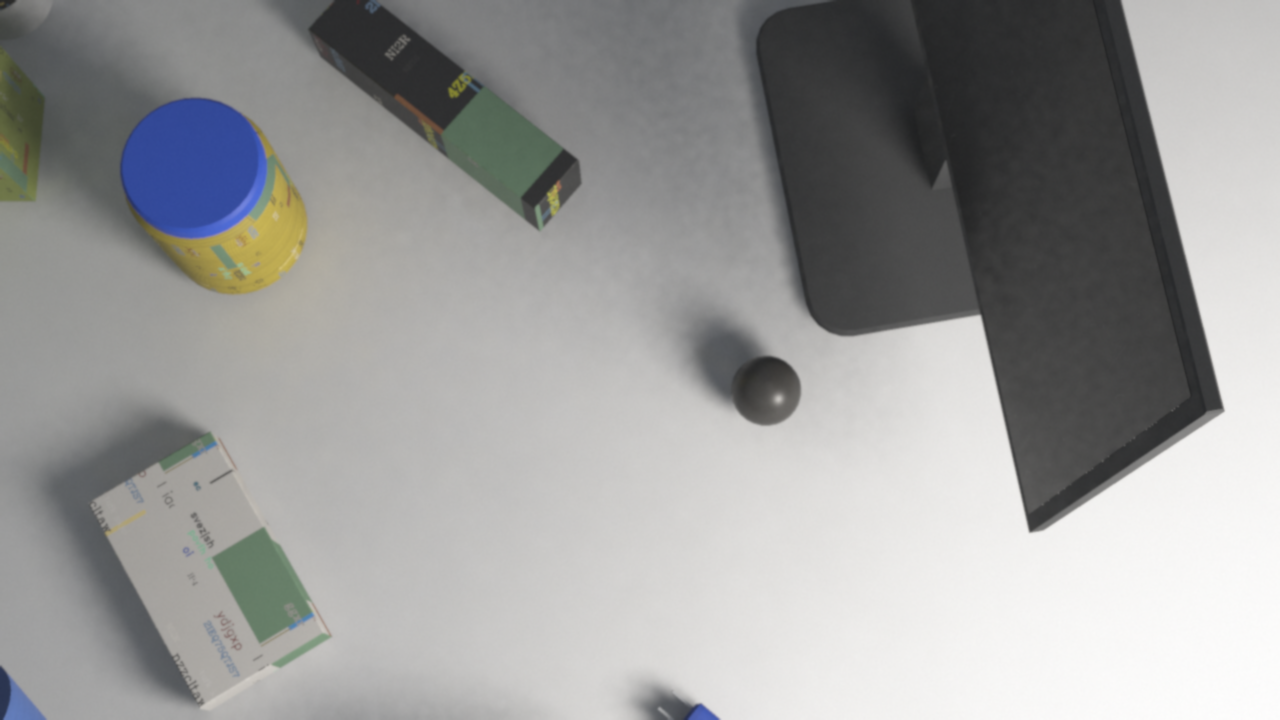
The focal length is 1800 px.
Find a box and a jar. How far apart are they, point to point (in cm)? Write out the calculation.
Box: at (447, 108), depth ~ 110.7 cm
Jar: at (213, 195), depth ~ 101.1 cm
Offset across the image ~ 13.6 cm
Depth offset = 110.7 - 101.1 = 9.6 cm
Distance = sqrt(offset across the image**2 + depth offset**2) = sqrt(13.6**2 + 9.6**2) = 16.6 cm
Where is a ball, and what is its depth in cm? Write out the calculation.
Pixel: (766, 390)
Edges: (734, 375), (797, 406)
Apparent span = sqrt((797 - 734)**2 + (406 - 375)**2) = 70 px
True span ~ 4.2 cm
Depth = focal length * true span / apparent span = 1800 * 4.2 / 70 = 108.0 cm
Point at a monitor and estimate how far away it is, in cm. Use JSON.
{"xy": [1024, 209], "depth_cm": 87.6}
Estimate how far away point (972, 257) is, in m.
1.004
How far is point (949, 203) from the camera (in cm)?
112.8
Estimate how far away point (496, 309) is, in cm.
112.4
